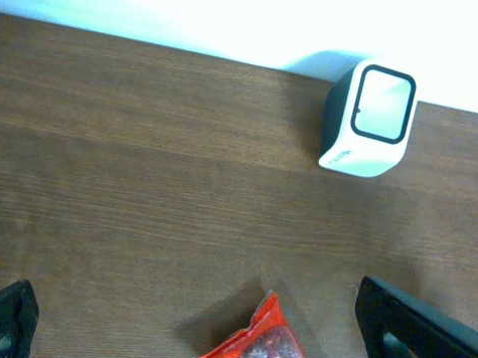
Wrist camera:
1. Homework: given the wrist camera view, must the robot's hand move up or down to point directly at the red crinkly plastic snack packet at column 262, row 343?
down
2. Which way should the end effector shift to line up with the red crinkly plastic snack packet at column 262, row 343, left or right?
right
3. Approach-axis distance from fingertips to the red crinkly plastic snack packet at column 262, row 343, please. In cm, please. Leave out the unit.
15.4
